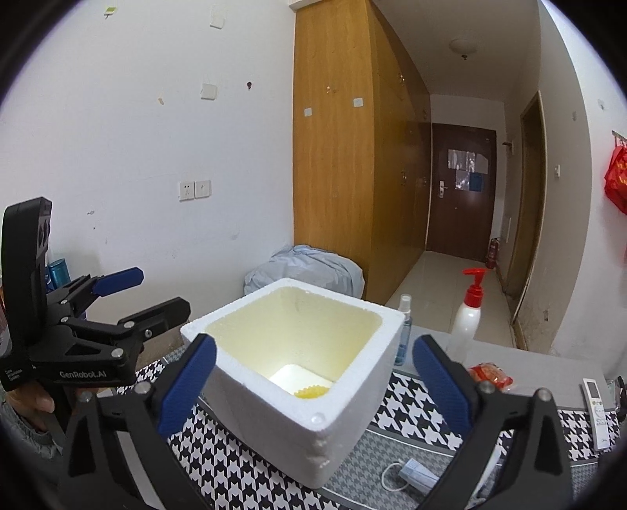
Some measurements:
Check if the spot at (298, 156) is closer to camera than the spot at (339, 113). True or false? false
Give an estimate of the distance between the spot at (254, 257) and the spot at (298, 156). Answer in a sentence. My estimate is 74 cm.
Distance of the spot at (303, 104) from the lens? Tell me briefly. Approximately 135 cm.
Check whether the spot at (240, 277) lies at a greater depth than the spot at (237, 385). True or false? true
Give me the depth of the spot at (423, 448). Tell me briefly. Depth: 22 cm.
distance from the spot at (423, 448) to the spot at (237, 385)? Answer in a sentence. My estimate is 25 cm.
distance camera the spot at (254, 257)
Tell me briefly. Somewhere near 146 cm.
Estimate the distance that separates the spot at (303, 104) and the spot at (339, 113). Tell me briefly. About 30 cm.
